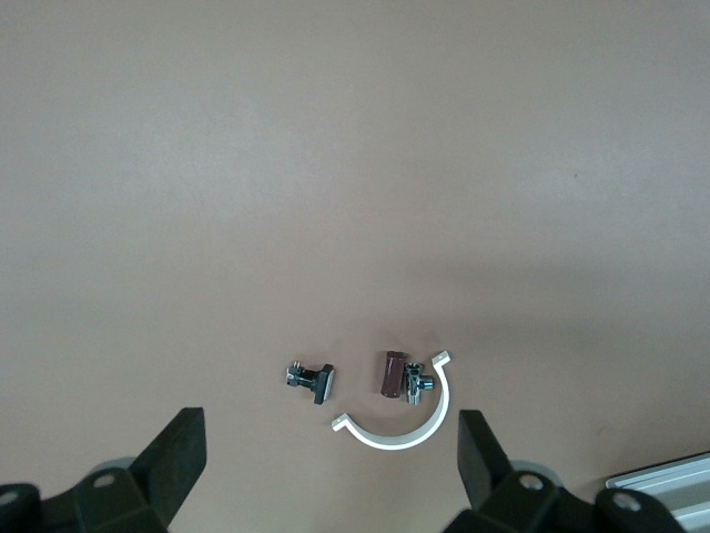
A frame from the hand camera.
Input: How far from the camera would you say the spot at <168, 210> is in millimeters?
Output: 598 mm
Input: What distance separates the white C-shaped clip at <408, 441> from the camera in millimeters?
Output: 632 mm
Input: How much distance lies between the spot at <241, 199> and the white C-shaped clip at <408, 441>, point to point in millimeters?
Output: 424 mm
